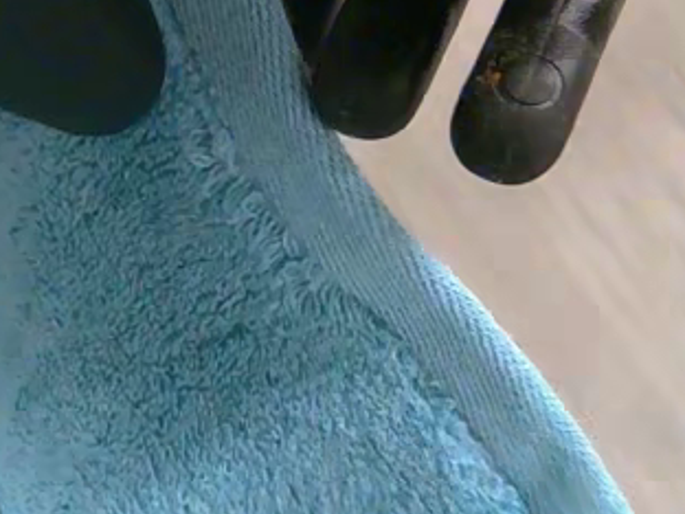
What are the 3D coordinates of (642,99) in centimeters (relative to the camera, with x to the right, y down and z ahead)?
(18.3, -9.7, 54.6)

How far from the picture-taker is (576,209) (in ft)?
1.79

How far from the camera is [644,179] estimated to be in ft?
1.76

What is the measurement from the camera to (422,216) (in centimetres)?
56.8

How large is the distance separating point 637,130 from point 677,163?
3.0 centimetres

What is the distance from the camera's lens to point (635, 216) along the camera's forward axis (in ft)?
1.75

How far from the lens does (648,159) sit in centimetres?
53.9

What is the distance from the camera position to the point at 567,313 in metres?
0.54

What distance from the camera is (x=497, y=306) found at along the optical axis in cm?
54.6

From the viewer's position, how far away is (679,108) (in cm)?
54.0

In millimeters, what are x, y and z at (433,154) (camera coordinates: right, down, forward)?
(59, -67, 574)

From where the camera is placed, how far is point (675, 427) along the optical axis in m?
0.51

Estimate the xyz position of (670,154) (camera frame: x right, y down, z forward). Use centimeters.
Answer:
(19.4, -6.2, 53.7)
